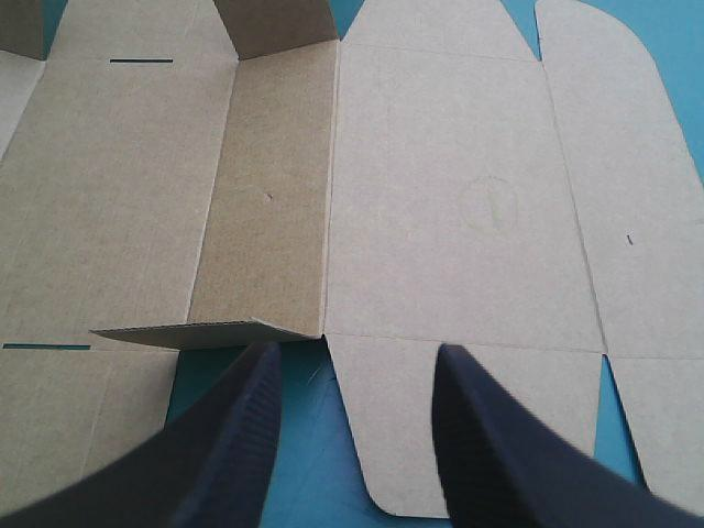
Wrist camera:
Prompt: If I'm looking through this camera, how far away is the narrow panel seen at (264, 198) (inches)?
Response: About 16.5 in

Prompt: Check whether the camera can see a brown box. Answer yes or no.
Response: Yes

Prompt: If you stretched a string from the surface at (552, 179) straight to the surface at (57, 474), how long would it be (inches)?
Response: About 15.6 in

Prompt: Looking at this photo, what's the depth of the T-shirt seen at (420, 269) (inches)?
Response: No T-shirt in view

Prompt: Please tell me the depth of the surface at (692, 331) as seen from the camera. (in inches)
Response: About 14.1 in

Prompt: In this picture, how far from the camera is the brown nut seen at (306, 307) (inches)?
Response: Not in the image

